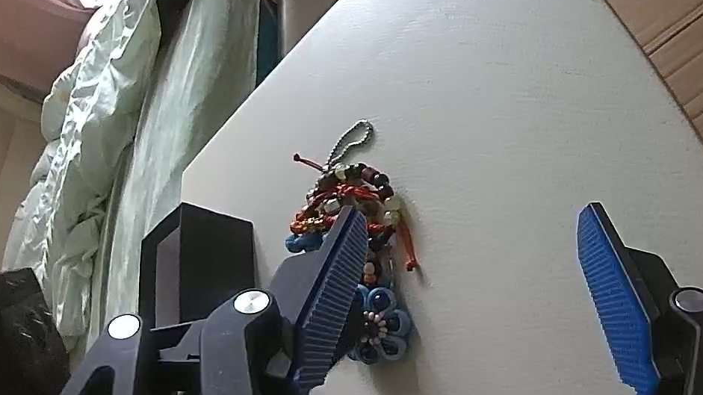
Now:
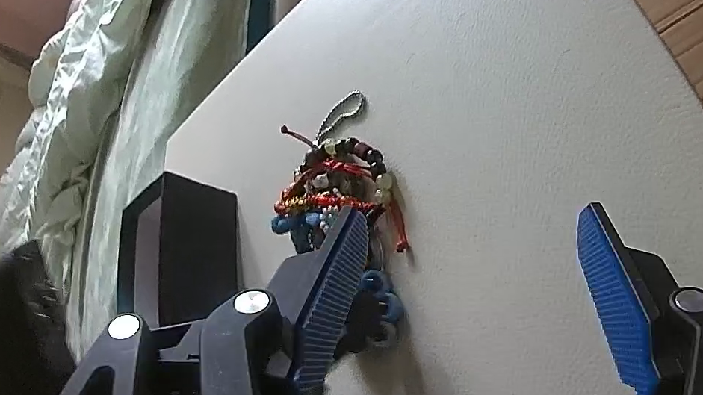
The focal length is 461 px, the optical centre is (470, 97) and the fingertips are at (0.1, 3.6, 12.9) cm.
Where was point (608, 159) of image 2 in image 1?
[605, 173]
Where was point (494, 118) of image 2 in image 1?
[495, 139]
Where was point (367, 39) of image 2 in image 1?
[371, 69]
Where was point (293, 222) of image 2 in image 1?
[309, 241]
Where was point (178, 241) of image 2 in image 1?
[197, 270]
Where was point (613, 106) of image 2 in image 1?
[605, 125]
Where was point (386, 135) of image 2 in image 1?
[392, 159]
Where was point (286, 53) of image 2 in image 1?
[295, 83]
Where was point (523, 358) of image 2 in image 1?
[526, 364]
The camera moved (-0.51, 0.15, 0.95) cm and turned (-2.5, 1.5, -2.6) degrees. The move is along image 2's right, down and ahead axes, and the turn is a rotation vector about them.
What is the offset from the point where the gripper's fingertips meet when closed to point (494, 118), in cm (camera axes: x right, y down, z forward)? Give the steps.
Match in image 1: (495, 139)
Lens distortion: small
Without the rotation = (495, 139) rotated by (2.5, -1.5, 2.6) degrees = (481, 120)
Shift in x = 481 - 494 = -13 px
Pixels from centre = 481 - 470 = 11 px
Depth = (focal length * move right - pixels from centre * move ahead) / shift = (461 * (-0.51) - 11 * 0.95) / (-13) = (-235.11 - 10.45) / (-13) = -245.56 / (-13) = 18.9 cm
Right of the camera = (x - centre x) * depth / focal length = (494 - 470) * 18.9 / 461 = 1.0 cm
Down from the camera = (y - centre y) * depth / focal length = (118 - 97) * 18.9 / 461 = 0.9 cm
Offset = (right, down, depth) - fingertips = (1.0, 0.9, 18.9) - (0.1, 3.6, 12.9) = (0.9, -2.7, 6.0) cm
If I closed now, would that point be between the fingertips? no
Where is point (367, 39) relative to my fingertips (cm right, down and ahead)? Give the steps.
Match in image 1: (371, 69)
Lens distortion: small
Without the rotation = (371, 69) rotated by (2.5, -1.5, 2.6) degrees = (360, 44)
Shift in x = 360 - 367 = -7 px, too small to triangulate
Estimated depth ~ 26.4 cm
Right of the camera = (x - centre x) * depth / focal length = (367 - 470) * 26.4 / 461 = -5.9 cm
Down from the camera = (y - centre y) * depth / focal length = (39 - 97) * 26.4 / 461 = -3.3 cm
Offset = (right, down, depth) - fingertips = (-5.9, -3.3, 26.4) - (0.1, 3.6, 12.9) = (-6.0, -6.9, 13.5) cm
If I closed now, would that point be between the fingertips? no
